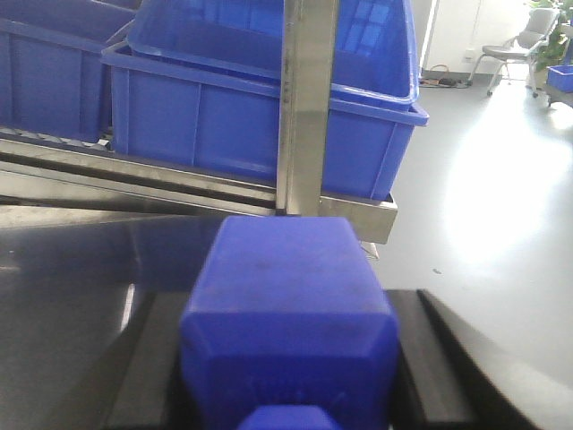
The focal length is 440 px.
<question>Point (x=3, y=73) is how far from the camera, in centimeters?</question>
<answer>66.5 centimeters.</answer>
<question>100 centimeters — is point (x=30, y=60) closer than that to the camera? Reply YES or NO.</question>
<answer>YES.</answer>
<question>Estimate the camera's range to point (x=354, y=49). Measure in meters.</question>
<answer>0.916 meters.</answer>
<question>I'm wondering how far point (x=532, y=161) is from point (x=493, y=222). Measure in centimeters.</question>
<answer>86.8 centimeters.</answer>
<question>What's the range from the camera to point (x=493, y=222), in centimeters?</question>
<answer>206.2 centimeters.</answer>
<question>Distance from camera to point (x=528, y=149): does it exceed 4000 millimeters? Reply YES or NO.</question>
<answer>NO.</answer>
